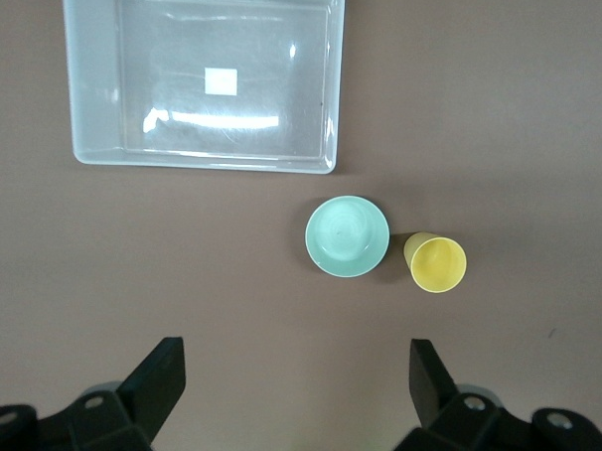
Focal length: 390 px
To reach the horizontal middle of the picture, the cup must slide left.
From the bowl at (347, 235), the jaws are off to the left as seen in the photo.
